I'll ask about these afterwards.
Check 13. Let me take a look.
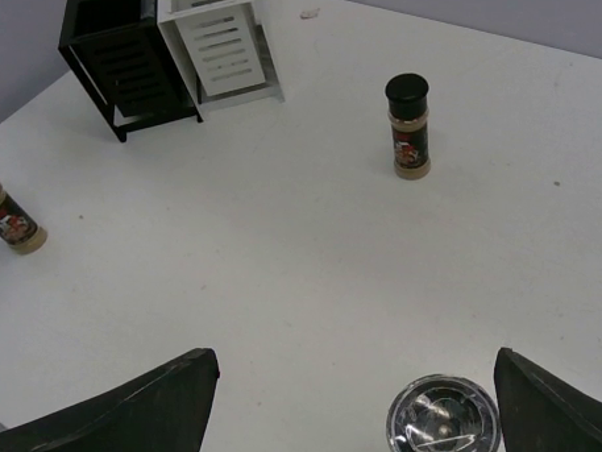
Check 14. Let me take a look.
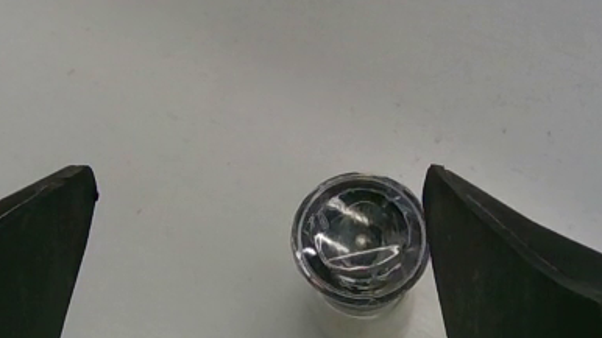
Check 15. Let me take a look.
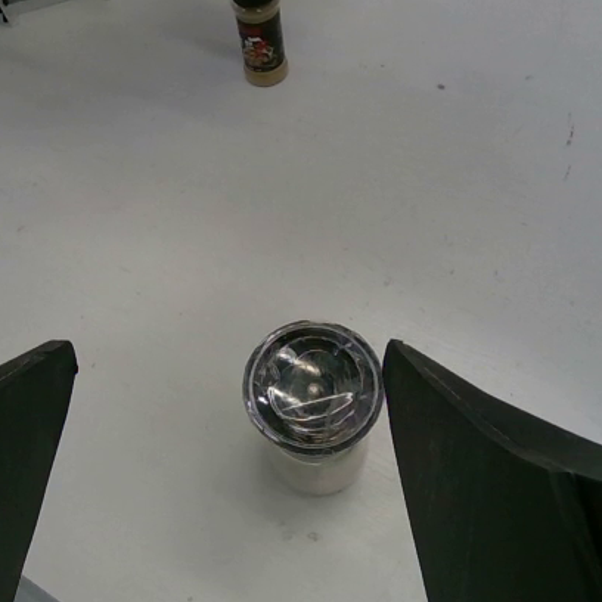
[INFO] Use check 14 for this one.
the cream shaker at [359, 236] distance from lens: 27.7 cm
